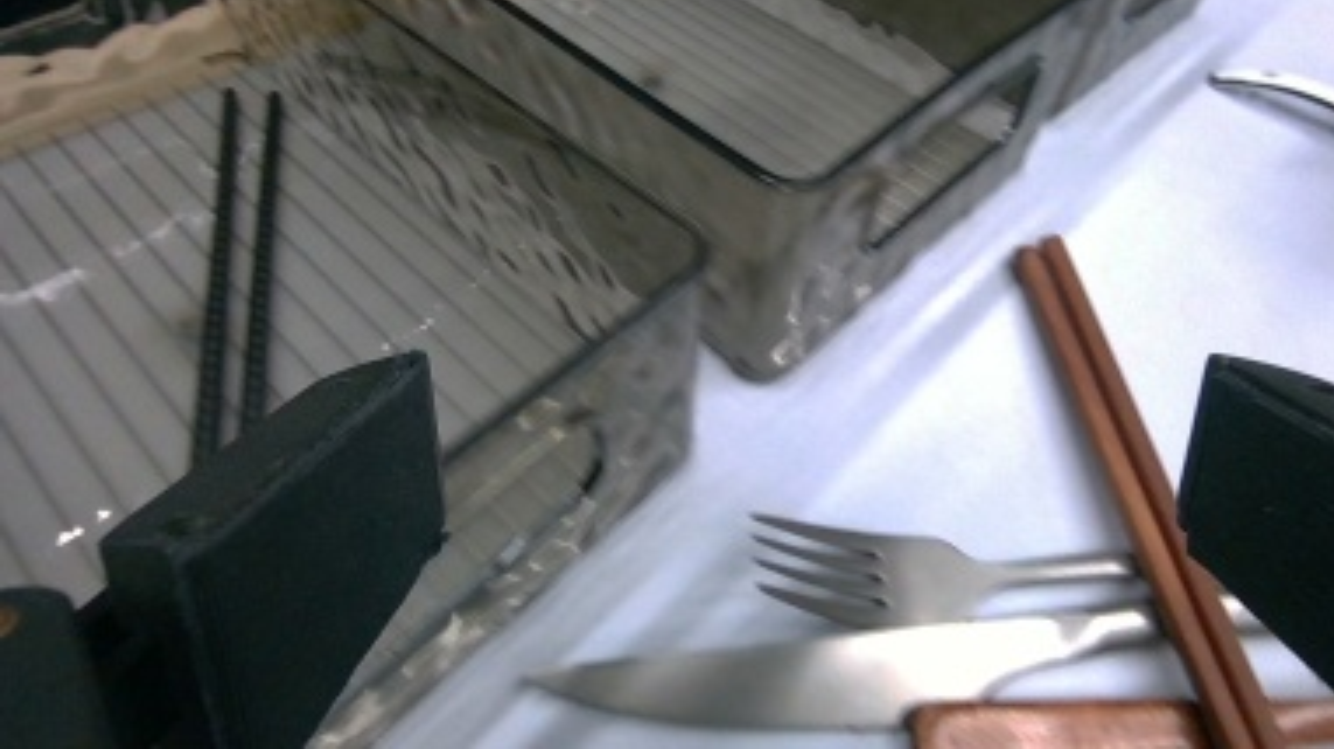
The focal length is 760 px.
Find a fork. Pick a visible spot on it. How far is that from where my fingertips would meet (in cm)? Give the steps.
Where the fingertips would meet: at (806, 379), depth ≈ 11.4 cm
Fork: at (887, 582), depth ≈ 18.3 cm
Forward = object depth - fingertip depth = 18.3 - 11.4 = 6.9 cm
Right of the fingertips ≈ 2.5 cm
Down from the fingertips ≈ 5.4 cm
Distance = √(forward² + right² + down²) = √(6.9² + 2.5² + 5.4²) = 9.1 cm
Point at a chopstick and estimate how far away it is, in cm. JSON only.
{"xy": [1234, 705], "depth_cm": 16.1}
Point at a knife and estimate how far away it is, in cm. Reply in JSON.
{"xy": [842, 680], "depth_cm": 16.9}
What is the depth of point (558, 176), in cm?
17.4
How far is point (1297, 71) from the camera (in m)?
0.341
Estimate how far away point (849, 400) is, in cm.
21.9
